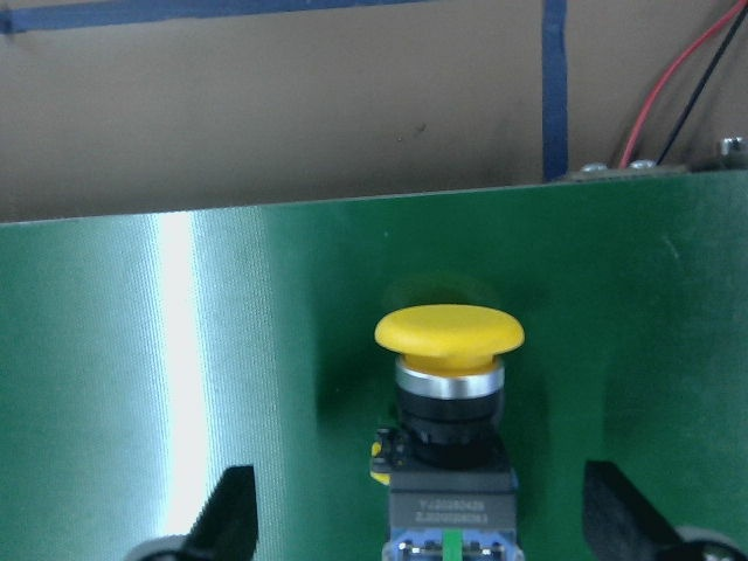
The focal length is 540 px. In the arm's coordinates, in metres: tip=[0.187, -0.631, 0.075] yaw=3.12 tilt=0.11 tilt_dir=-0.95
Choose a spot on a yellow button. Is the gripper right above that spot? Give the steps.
Yellow button: pixel (442, 339)
Going straight down, the gripper lands at: (416, 476)
Gap right in the image ≈ 0.008 m
Gap up in the image ≈ 0.042 m
Image right, in the arm's axes = (cos(yaw), sin(yaw)) = (cos(3.12), sin(3.12)) = (-1.000, 0.022)
Image up, in the arm's axes = (-sin(yaw), cos(yaw)) = (-0.022, -1.000)
Move = gap right × image right + gap up × image up = 0.008 × (-1.000, 0.022) + 0.042 × (-0.022, -1.000) = (-0.009, -0.042) m
Target = tip + move = (0.187, -0.631) + (-0.009, -0.042) = (0.178, -0.673) m
Length of the move = √((-0.009)² + (-0.042)²) = 0.043 m
Lined up (within 0.02 m)? 0.043 ≥ 0.02, so no
